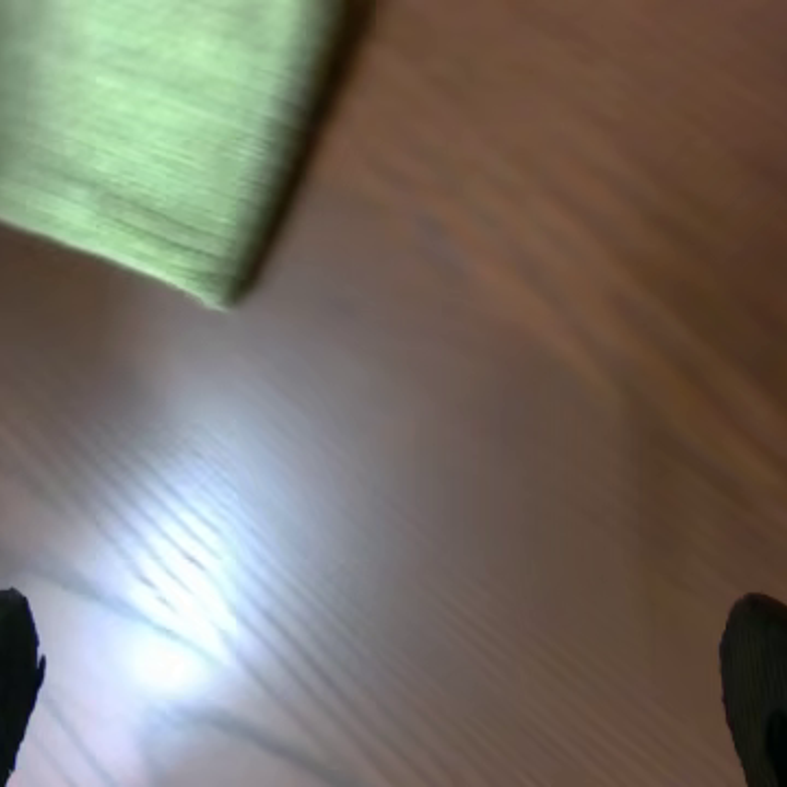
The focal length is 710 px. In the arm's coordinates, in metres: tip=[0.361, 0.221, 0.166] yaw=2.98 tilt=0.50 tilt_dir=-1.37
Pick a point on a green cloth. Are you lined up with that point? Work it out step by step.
Green cloth: at (97, 116)
Where the gripper would land: (461, 500)
Gap right in the picture ≈ -0.132 m
Gap up in the picture ≈ 0.143 m
Picture right, in the arm's axes = (cos(yaw), sin(yaw)) = (cos(2.98), sin(2.98)) = (-0.987, 0.161)
Picture up, in the arm's axes = (-sin(yaw), cos(yaw)) = (-0.161, -0.987)
Move = gap right × picture right + gap up × picture up = -0.132 × (-0.987, 0.161) + 0.143 × (-0.161, -0.987) = (0.107, -0.162) m
Goal = tip + move = (0.361, 0.221) + (0.107, -0.162) = (0.468, 0.059) m
Distance to move = √(0.107² + (-0.162)²) = 0.194 m
Lined up (within 0.02 m)? 0.194 ≥ 0.02, so no
